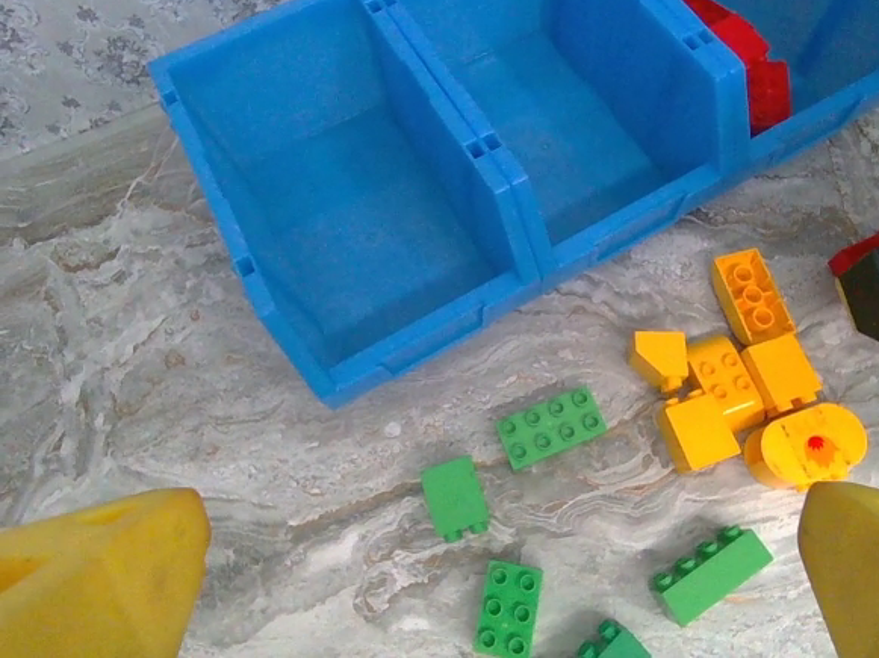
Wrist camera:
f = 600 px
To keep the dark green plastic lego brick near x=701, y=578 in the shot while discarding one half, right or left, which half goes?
left
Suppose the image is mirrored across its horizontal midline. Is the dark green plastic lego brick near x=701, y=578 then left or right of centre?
right
